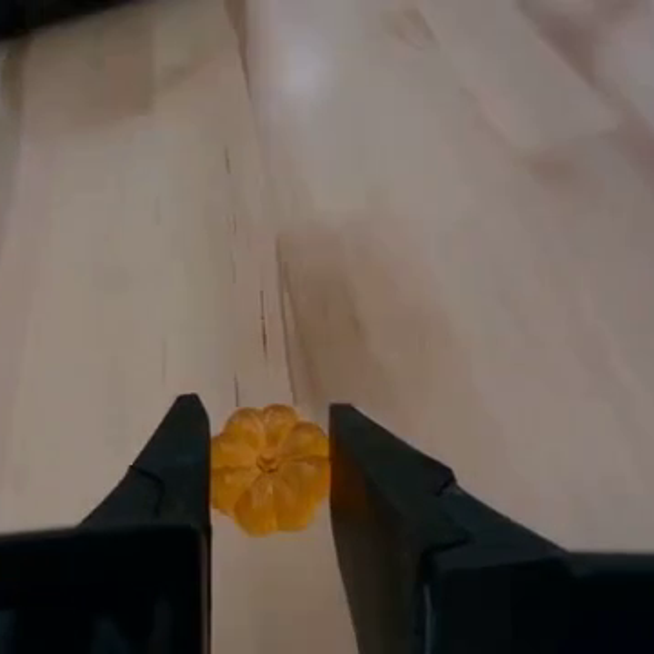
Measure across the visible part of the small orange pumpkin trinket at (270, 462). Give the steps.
Physical span ≈ 2.2 cm
Edges: (270, 404), (270, 533)
Apparent span = 533 - 404 = 129 px
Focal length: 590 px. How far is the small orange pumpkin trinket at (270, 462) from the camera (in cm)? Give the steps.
Distance from the camera = focal length × physical span / apparent span = 590 × 2.2 / 129 = 10.1 cm
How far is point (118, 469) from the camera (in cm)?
16.6
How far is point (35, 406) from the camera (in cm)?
18.5
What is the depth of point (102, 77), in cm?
31.3
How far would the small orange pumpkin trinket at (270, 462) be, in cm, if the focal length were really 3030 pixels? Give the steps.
Distance from the camera = focal length × physical span / apparent span = 3030 × 2.2 / 129 = 51.7 cm
